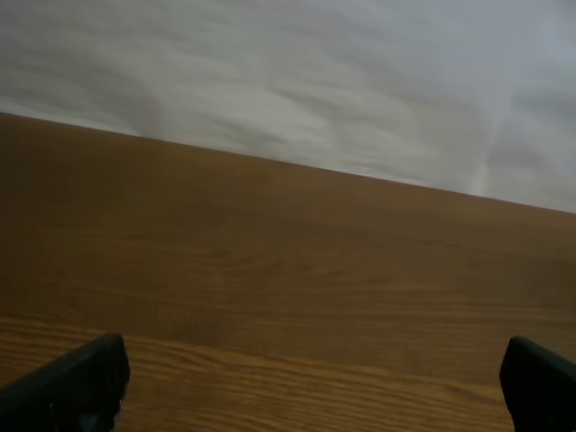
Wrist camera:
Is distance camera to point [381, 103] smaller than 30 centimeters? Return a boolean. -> False
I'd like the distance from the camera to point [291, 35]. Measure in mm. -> About 545 millimeters.
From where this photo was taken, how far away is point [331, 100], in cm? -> About 58.9 centimeters.
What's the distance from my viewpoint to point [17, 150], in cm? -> About 54.8 centimeters.
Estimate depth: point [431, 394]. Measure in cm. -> About 29.5 centimeters.
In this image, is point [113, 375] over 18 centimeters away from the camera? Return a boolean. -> False
